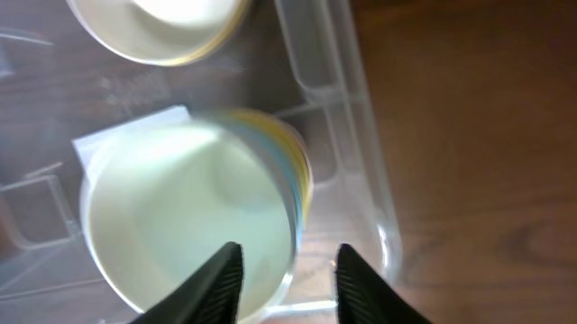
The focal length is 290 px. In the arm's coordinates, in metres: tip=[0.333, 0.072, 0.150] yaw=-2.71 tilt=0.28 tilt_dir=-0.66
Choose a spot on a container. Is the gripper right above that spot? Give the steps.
Container: pixel (77, 91)
Where the gripper would land: (311, 167)
Error right in the picture ≈ -0.214 m
Error up in the picture ≈ 0.064 m
Picture right, in the arm's axes = (cos(yaw), sin(yaw)) = (cos(-2.71), sin(-2.71)) = (-0.908, -0.418)
Picture up, in the arm's axes = (-sin(yaw), cos(yaw)) = (0.418, -0.908)
Move = error right × picture right + error up × picture up = -0.214 × (-0.908, -0.418) + 0.064 × (0.418, -0.908) = (0.221, 0.031) m
Goal = tip + move = (0.333, 0.072) + (0.221, 0.031) = (0.554, 0.103) m
Length of the move = √(0.221² + 0.031²) = 0.223 m
Lined up (within 0.02 m)? 0.223 ≥ 0.02, so no
